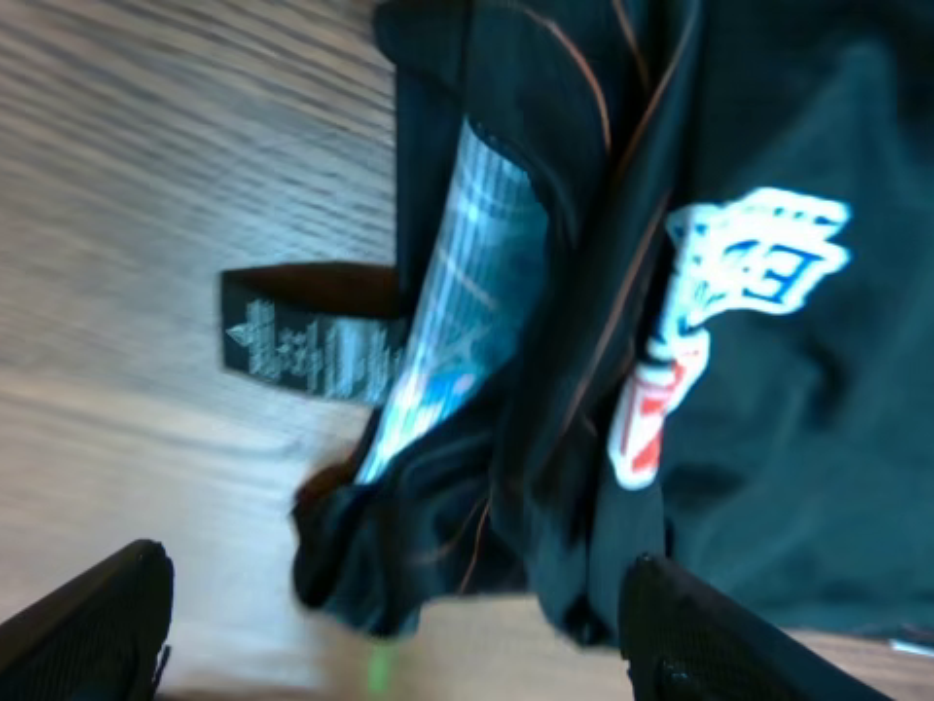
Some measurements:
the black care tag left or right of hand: left
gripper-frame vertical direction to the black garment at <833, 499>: down
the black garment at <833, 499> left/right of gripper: right
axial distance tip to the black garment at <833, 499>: 53 mm
